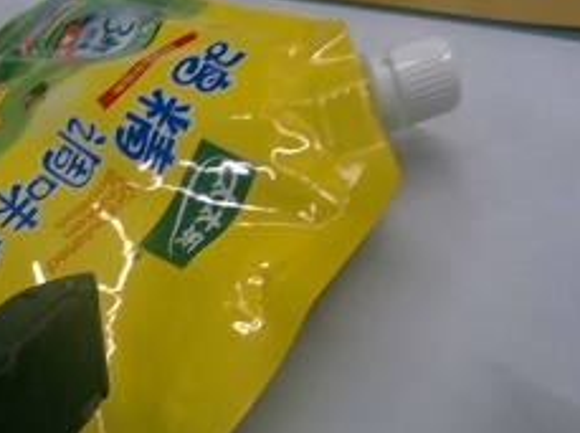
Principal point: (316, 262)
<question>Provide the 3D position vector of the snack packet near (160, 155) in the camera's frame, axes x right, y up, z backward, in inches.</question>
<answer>(-1.7, 1.1, -5.9)</answer>
